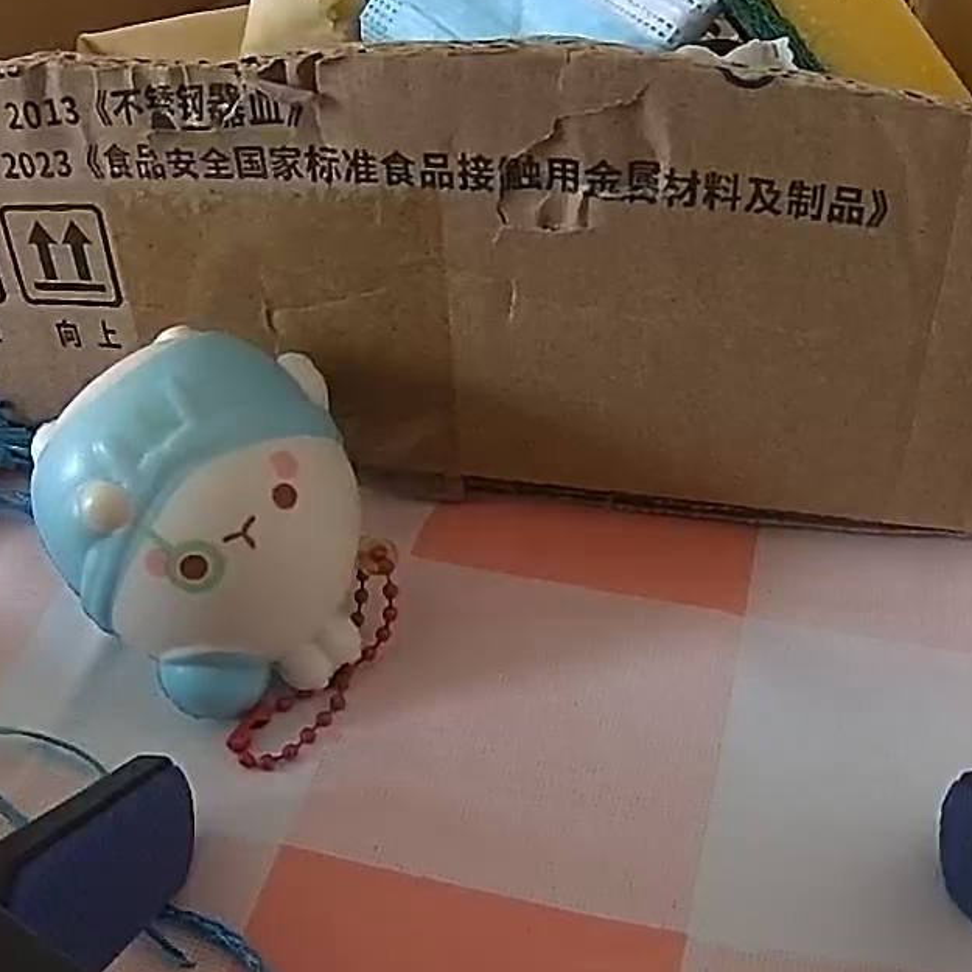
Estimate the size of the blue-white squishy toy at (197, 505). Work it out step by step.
Physical span ≈ 5.2 cm
Edges: (142, 346), (264, 696)
Span in the image = √((264 - 142)² + (696 - 346)²) = 371 px
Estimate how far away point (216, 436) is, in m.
0.148
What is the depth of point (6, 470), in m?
0.201
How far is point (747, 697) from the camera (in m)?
0.171
